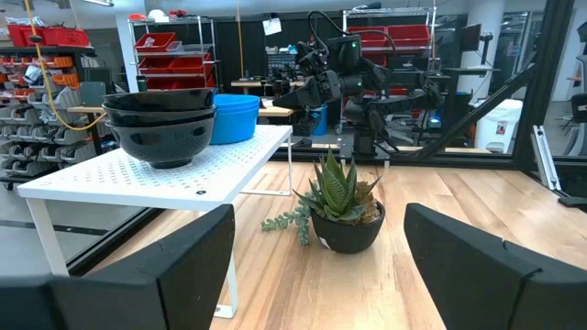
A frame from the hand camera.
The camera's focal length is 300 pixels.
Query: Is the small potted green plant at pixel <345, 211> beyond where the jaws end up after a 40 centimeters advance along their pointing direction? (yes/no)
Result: No.
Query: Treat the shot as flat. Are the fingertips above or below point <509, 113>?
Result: Below.
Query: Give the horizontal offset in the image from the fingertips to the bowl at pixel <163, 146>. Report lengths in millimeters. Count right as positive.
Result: -147
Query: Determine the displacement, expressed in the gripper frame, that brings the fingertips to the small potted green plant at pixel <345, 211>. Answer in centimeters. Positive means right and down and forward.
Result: [5.2, 12.5, 24.1]
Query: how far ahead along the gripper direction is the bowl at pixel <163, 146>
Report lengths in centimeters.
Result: 19.7
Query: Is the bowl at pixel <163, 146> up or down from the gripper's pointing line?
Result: down
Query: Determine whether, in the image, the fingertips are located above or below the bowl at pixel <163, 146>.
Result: Below.
